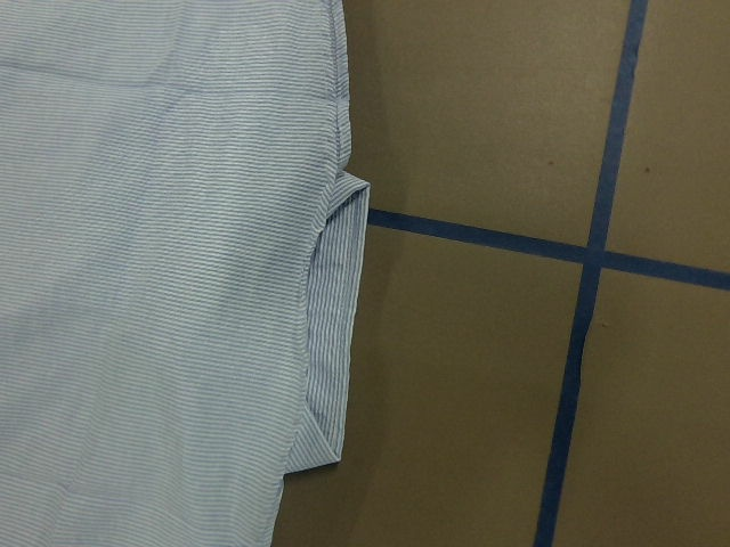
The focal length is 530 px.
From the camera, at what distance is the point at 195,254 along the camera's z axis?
0.313 meters

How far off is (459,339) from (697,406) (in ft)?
0.438

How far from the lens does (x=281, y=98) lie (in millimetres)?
320

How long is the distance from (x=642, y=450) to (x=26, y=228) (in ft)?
1.296

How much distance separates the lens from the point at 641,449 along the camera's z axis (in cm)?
28.8

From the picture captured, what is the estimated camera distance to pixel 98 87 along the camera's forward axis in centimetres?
35.2

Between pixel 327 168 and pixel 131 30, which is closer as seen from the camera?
pixel 327 168

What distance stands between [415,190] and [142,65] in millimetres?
203

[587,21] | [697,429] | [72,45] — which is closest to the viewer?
[697,429]

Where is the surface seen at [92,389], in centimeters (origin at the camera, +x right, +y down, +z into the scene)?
(-16.6, 7.1, 31.9)

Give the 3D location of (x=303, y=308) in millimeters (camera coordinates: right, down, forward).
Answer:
(-36, 21, 304)

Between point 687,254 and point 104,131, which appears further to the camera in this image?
point 104,131

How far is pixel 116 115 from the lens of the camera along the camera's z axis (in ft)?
1.131

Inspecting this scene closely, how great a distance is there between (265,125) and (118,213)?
0.358 ft

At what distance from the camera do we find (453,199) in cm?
31.7

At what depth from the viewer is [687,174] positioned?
1.002ft

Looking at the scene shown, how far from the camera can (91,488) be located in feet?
1.014

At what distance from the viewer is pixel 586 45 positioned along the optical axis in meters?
0.322

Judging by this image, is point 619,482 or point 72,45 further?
point 72,45

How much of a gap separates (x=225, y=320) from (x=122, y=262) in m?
0.076

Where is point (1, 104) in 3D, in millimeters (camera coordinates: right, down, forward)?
(-248, -114, 357)

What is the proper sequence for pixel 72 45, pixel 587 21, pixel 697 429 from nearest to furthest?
pixel 697 429, pixel 587 21, pixel 72 45

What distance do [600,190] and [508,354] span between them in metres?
0.111
